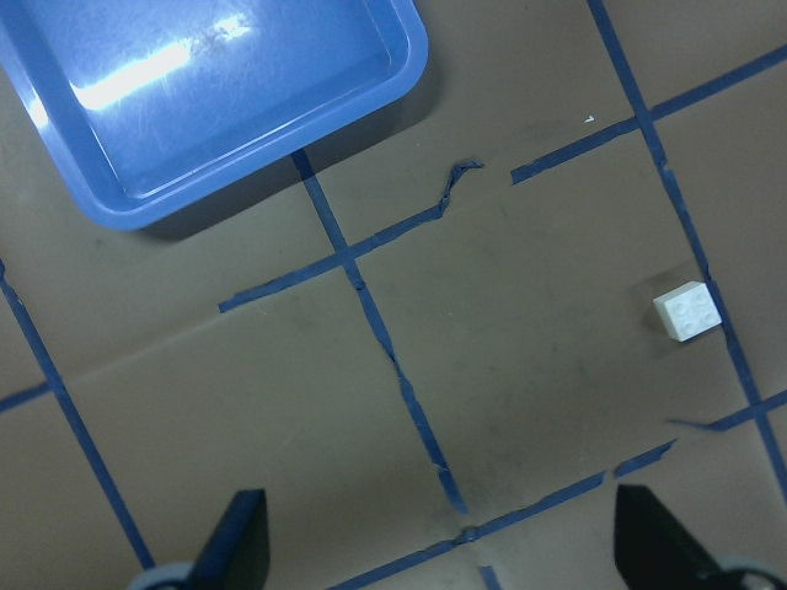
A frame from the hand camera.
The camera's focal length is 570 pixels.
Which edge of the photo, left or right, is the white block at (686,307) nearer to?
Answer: right
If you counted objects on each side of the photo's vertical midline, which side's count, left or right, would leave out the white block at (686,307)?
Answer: left
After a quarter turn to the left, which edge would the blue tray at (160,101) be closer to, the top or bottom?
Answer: bottom
